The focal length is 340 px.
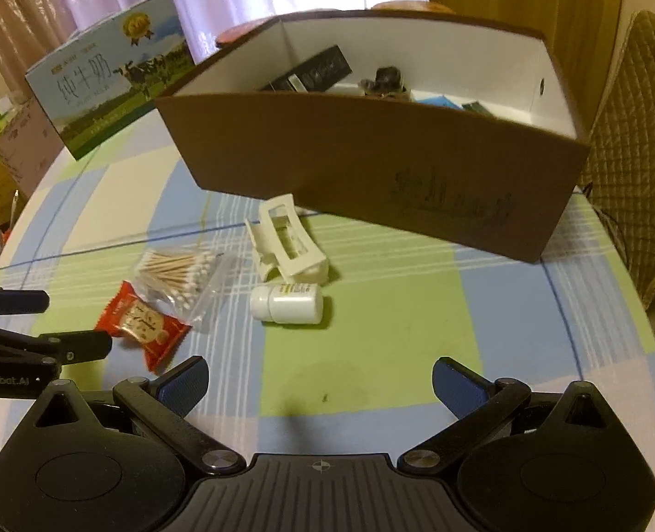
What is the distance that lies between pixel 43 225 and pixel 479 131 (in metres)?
0.56

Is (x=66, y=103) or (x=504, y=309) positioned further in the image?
(x=66, y=103)

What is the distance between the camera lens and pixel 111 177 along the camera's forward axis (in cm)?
41.7

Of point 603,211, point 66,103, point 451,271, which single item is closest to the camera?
point 451,271

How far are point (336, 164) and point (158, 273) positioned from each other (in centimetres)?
17.1

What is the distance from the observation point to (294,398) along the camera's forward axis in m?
0.21

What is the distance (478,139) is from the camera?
17.9cm

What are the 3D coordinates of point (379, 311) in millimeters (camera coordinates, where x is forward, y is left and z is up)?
(241, -37, -32)

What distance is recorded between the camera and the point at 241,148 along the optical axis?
27.3 cm

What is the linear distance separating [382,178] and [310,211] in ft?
0.29

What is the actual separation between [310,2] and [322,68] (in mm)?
1093

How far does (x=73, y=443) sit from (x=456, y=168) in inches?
8.95

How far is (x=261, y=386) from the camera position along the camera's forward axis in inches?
8.68

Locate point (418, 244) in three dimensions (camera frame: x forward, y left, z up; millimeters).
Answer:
(271, -73, 18)

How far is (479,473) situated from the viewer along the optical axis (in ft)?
0.16

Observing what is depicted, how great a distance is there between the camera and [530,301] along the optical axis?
22.5 cm

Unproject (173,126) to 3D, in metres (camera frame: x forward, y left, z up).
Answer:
(0.279, 0.142, 0.131)

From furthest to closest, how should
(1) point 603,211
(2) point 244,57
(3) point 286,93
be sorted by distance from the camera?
(1) point 603,211
(2) point 244,57
(3) point 286,93

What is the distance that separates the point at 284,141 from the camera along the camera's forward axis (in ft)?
0.81

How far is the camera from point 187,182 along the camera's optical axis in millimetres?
368

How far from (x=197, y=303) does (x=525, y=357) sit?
9.76 inches

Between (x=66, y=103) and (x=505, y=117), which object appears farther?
(x=66, y=103)

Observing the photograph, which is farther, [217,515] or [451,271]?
[451,271]
